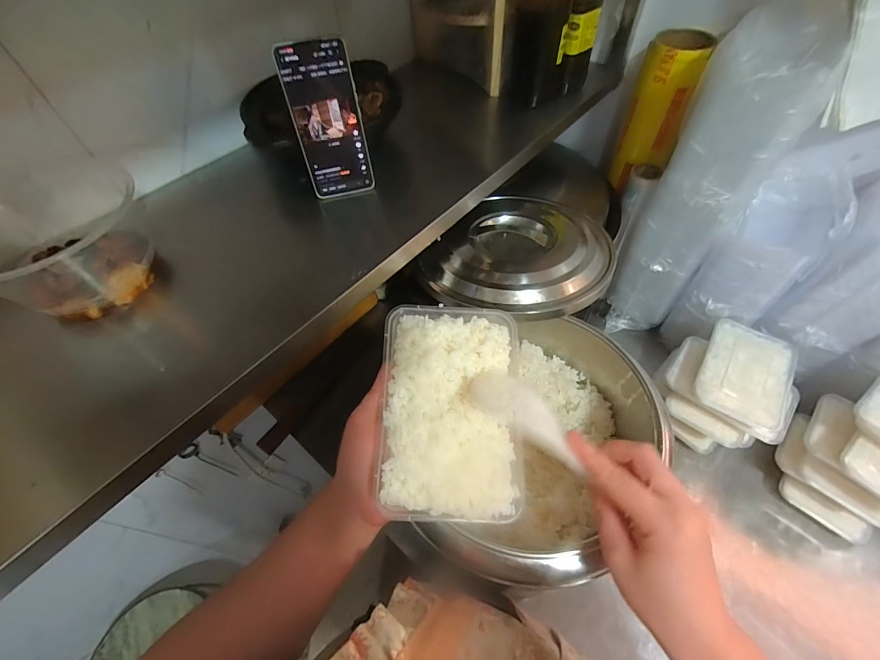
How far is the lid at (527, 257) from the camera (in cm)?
51.0
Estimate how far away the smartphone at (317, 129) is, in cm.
45.0
